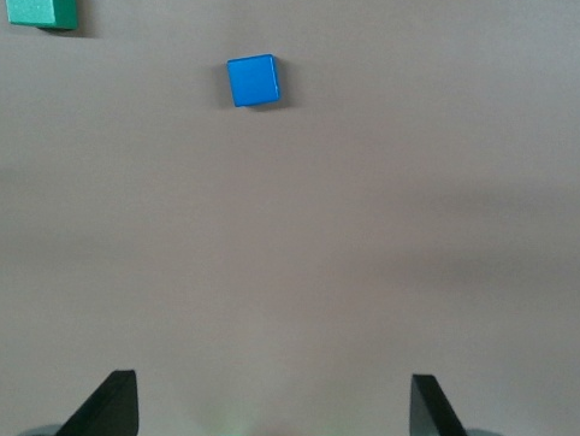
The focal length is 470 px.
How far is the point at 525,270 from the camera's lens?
1.998ft

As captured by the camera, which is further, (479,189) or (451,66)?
(479,189)

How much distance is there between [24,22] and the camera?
48.7 cm

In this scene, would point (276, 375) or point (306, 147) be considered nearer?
point (306, 147)

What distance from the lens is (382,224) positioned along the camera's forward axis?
595 mm

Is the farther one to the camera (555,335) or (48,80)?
(555,335)

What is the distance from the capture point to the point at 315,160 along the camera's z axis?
573mm

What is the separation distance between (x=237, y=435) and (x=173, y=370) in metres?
0.143

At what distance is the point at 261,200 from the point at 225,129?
0.098 metres

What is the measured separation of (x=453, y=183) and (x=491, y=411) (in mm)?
360

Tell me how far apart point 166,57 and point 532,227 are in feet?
1.643

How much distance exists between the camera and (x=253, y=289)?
2.064 feet

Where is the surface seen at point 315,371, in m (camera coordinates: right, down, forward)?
(0.037, 0.219, 0.666)

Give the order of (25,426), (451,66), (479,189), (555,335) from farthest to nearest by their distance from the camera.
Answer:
(25,426)
(555,335)
(479,189)
(451,66)

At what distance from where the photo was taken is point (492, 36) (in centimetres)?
52.2

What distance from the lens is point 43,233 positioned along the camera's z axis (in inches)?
24.10

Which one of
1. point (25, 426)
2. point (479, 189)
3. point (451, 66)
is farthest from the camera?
point (25, 426)

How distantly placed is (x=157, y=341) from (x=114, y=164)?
0.252m

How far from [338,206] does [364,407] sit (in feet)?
1.025

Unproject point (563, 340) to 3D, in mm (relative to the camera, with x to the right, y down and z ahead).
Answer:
(388, 173, 640)

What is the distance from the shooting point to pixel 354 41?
0.529 m

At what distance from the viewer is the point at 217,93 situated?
551 millimetres

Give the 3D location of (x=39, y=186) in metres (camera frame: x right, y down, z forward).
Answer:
(-0.314, -0.040, 0.593)
